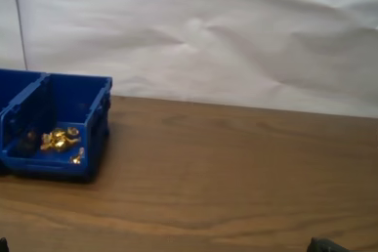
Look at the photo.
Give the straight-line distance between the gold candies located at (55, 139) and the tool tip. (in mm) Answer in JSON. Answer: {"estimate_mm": 378}
